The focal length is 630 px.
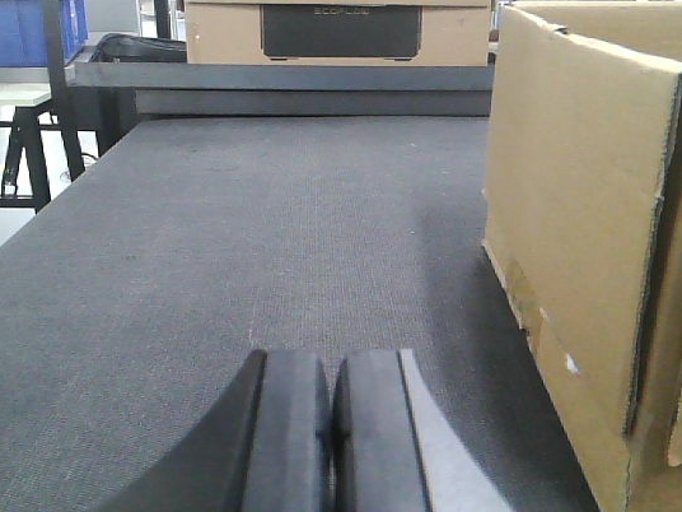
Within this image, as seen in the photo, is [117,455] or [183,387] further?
[183,387]

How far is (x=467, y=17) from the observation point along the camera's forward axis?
0.955m

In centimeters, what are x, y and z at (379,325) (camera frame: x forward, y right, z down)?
(43.0, 2.6, 4.7)

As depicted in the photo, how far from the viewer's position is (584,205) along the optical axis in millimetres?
286

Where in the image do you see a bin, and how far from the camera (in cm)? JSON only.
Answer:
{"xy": [14, 26], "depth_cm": 136.8}

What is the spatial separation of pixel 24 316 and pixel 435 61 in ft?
2.416

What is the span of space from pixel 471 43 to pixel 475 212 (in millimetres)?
460

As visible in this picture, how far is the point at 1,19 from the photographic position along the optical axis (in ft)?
4.455

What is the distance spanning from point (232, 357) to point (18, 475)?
5.12 inches

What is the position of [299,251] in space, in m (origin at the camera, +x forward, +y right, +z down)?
(0.534, -0.035, -0.004)

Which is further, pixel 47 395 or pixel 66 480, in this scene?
pixel 47 395

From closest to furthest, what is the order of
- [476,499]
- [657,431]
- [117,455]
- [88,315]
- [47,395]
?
[476,499], [657,431], [117,455], [47,395], [88,315]

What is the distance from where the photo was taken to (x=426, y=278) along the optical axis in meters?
0.492

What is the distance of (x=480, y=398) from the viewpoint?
14.38 inches

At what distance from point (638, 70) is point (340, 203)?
1.397 ft

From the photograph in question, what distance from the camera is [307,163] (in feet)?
2.510

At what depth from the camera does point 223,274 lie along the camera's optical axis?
0.495 m

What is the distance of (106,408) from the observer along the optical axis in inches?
13.81
